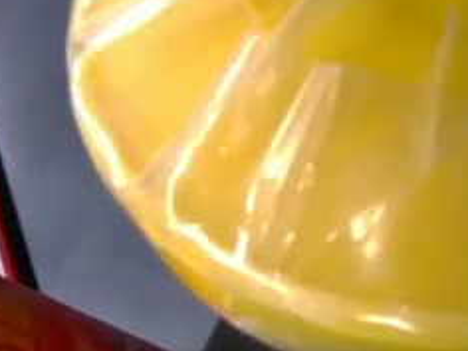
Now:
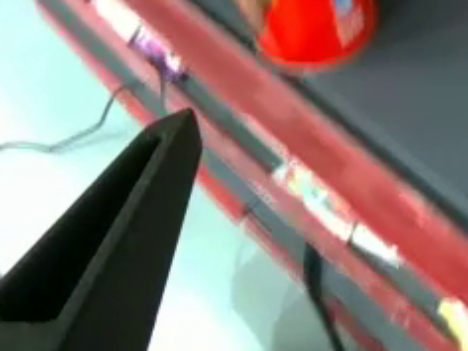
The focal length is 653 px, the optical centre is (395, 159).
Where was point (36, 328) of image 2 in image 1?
on the gripper
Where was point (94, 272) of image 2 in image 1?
on the gripper
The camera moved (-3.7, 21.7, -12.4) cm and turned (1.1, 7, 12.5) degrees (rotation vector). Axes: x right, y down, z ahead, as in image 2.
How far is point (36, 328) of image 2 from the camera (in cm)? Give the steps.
Match in image 1: it moves with the camera, so can't triangulate
Depth by eye: about 7.5 cm
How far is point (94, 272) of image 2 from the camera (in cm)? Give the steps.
Match in image 1: it moves with the camera, so can't triangulate
Depth by eye: about 8.2 cm
